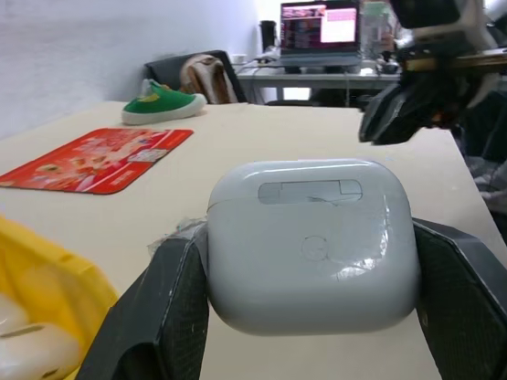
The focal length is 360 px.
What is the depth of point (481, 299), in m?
0.062
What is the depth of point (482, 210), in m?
0.380
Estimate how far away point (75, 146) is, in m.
0.636
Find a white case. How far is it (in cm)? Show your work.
Pixel: (311, 245)
Edges: (209, 250), (415, 244)
Span in the image = sqrt((415 - 209)^2 + (250 - 244)^2) = 206 px
Actual span ≈ 5.0 cm
Depth = focal length * actual span / span in the image = 360 * 5.0 / 206 = 8.7 cm
